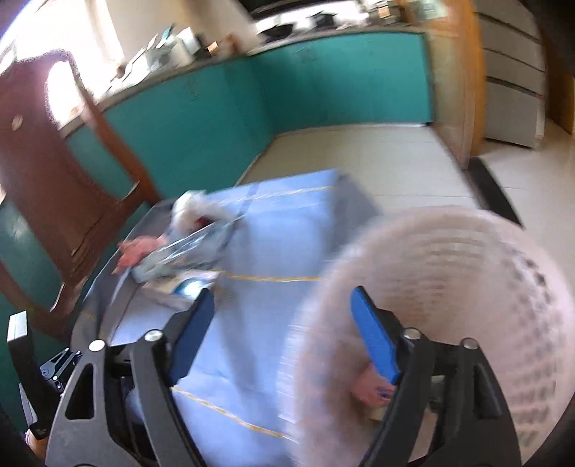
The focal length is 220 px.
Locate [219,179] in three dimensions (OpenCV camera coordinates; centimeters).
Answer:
(-34.8, -28.8, 112.2)

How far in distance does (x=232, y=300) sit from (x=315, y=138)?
1.541 m

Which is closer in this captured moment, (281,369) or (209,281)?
(281,369)

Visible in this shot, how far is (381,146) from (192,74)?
118.8 centimetres

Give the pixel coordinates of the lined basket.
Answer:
(467,287)

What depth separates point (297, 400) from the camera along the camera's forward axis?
10.8cm

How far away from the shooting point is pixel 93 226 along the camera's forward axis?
12.05 inches

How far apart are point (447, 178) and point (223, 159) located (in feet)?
3.980

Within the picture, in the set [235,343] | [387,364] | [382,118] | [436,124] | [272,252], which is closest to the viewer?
[387,364]

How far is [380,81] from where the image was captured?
1.175 m

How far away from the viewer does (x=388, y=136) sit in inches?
51.73

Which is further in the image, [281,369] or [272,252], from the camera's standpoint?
[272,252]

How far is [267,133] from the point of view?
1.597 m

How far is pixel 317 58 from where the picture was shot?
117.6 cm

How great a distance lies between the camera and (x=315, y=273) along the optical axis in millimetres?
230

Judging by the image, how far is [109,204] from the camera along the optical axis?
34.2 centimetres

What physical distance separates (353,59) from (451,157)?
916 mm

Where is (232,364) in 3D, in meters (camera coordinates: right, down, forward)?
(-0.050, 0.126, 0.183)
